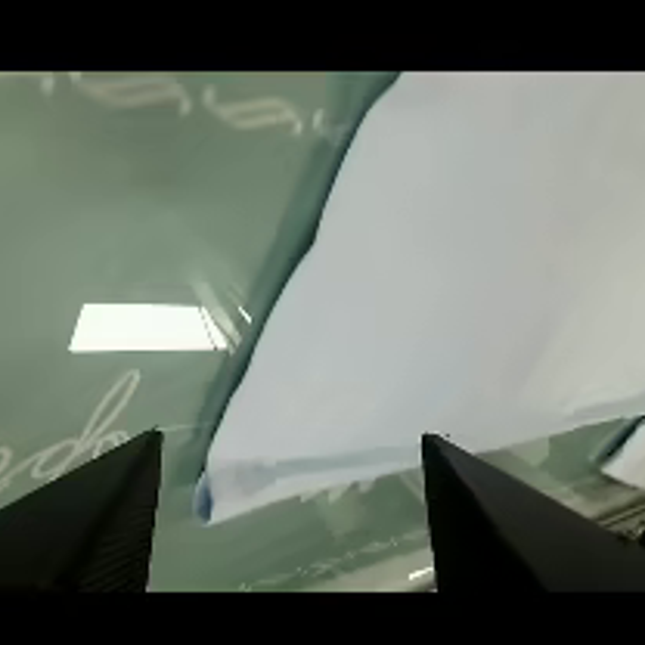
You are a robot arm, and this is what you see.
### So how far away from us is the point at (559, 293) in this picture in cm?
37.6 cm

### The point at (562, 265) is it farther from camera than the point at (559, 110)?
Yes

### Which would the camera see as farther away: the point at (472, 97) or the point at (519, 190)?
The point at (519, 190)

